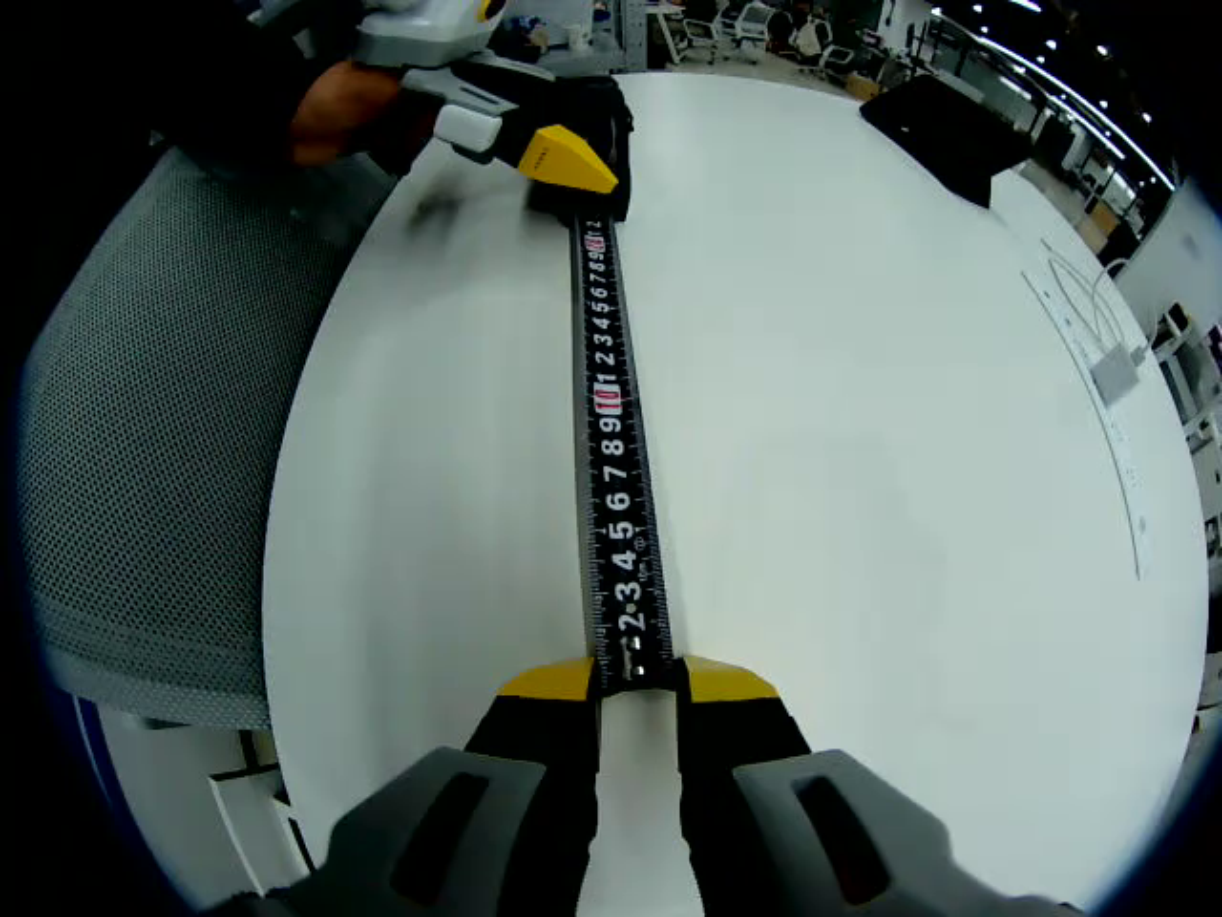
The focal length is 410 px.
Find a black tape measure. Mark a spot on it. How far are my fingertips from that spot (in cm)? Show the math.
Where the fingertips would meet: at (636, 655), depth ~ 12.5 cm
Black tape measure: at (621, 549), depth ~ 12.7 cm
Ahead = object depth - fingertip depth = 12.7 - 12.5 = 0.2 cm
Right of the fingertips ~ -0.5 cm
Down from the fingertips ~ -3.7 cm
Total distance = sqrt(ahead**2 + right**2 + down**2) = sqrt(0.2**2 + (-0.5)**2 + (-3.7)**2) = 3.7 cm
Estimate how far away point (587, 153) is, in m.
0.151
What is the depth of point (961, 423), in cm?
15.2
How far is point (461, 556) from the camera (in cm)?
14.1
